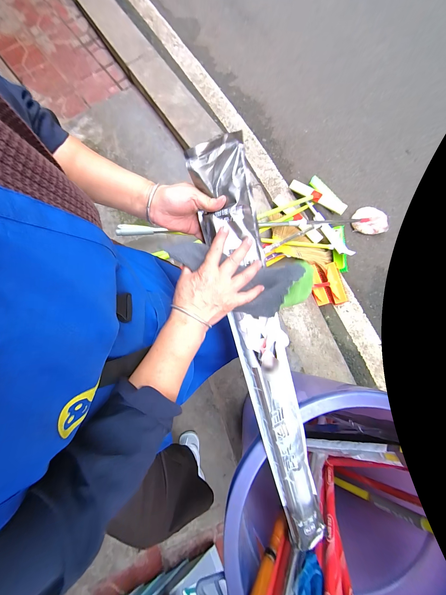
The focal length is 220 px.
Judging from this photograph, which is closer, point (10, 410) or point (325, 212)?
point (10, 410)

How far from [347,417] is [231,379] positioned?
49.3cm

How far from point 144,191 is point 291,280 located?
252mm

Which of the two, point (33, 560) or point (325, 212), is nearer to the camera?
point (33, 560)

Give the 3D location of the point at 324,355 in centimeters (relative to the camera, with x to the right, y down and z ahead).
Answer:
(53.2, 30.5, 113.8)

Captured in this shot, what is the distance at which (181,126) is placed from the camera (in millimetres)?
1539

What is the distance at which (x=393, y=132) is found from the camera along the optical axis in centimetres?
146.3

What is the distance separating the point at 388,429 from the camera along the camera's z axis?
0.558 meters

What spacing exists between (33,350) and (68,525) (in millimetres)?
157

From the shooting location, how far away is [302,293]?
37.5 centimetres

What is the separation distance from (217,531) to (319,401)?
2.497 feet

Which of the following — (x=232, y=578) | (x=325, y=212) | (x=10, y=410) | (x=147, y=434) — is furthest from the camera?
(x=325, y=212)

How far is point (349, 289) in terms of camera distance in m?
1.294

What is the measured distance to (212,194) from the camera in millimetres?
331

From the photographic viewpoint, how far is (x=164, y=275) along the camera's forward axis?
1.352 feet

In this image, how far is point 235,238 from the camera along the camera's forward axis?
1.123ft

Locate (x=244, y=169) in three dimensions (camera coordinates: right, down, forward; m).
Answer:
(0.032, -0.192, 0.327)

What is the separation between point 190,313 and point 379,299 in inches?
55.25

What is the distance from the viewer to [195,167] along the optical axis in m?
0.298

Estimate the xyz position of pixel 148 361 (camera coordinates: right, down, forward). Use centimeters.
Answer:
(-9.3, 8.0, 27.2)

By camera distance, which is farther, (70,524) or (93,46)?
(93,46)

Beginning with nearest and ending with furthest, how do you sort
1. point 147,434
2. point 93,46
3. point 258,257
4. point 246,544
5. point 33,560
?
point 33,560, point 147,434, point 258,257, point 246,544, point 93,46

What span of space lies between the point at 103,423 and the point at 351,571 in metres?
0.769
